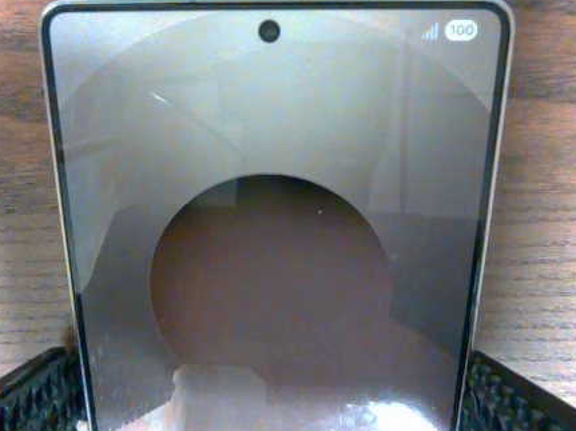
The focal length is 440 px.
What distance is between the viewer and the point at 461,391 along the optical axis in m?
0.09

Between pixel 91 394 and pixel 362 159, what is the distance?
7.3 centimetres

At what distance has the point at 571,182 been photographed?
0.281 feet

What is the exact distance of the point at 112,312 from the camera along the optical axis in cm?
8.4

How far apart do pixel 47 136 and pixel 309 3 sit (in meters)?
0.06

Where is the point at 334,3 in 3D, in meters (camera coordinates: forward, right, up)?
(0.071, 0.008, 0.034)

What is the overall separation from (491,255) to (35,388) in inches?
3.61

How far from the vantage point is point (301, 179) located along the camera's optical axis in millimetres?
78

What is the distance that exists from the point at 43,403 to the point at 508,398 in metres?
0.09

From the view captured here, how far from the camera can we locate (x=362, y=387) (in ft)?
0.29

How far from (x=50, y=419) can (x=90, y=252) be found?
3.4 centimetres

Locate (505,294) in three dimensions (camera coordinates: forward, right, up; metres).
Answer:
(0.091, 0.045, -0.016)

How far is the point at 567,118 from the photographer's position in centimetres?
8.3

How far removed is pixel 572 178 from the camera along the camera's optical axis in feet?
0.28

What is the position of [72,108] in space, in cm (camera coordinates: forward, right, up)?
(7.3, -3.7, 1.8)

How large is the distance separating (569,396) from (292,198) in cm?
7.9

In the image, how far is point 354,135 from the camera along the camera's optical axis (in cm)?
7.6

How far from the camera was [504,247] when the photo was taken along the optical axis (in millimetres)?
89
